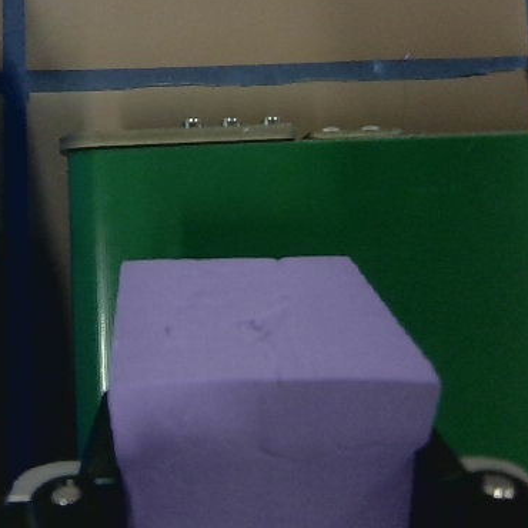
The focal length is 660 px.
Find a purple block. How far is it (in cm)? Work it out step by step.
Position in the image: (273, 396)
Opposite edges: (110, 392), (438, 392)
Span in the image = 438 - 110 = 328 px
Physical span ≈ 6.2 cm
Distance = focal length × physical span / span in the image = 660 × 6.2 / 328 = 12.5 cm
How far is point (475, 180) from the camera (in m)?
0.230
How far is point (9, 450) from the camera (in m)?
0.281
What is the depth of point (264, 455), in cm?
12.9
